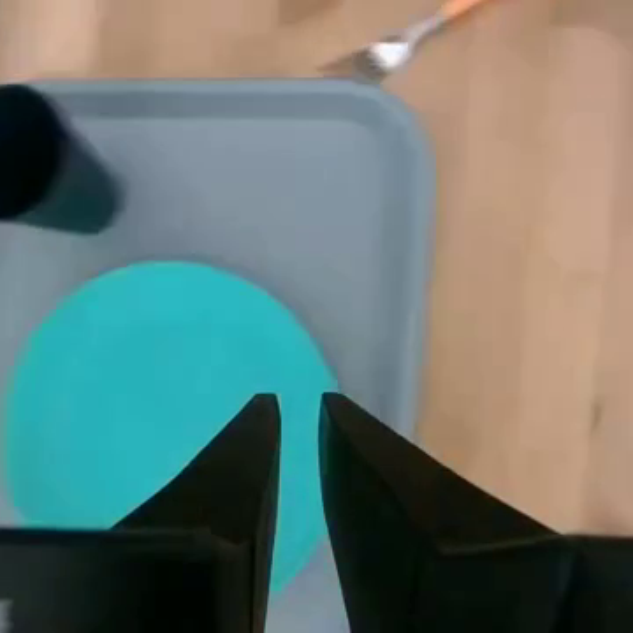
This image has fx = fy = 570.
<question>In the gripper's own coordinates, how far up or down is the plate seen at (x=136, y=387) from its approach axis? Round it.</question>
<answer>down by 13 cm</answer>
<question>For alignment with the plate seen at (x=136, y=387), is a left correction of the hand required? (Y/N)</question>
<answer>Y</answer>
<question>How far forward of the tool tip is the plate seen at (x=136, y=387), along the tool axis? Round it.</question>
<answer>approximately 28 cm</answer>
